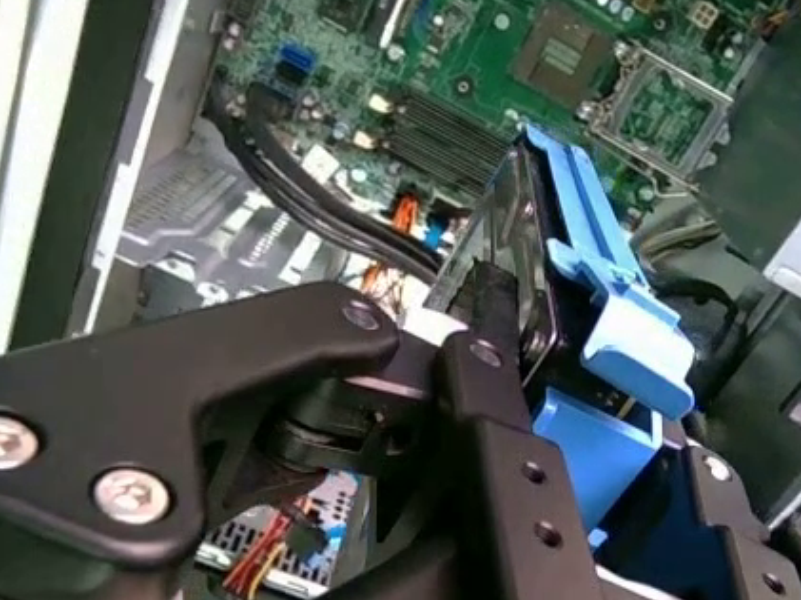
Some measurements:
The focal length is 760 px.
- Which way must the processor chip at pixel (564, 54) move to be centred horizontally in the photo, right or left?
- Left
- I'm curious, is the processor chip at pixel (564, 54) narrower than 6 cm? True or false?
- True
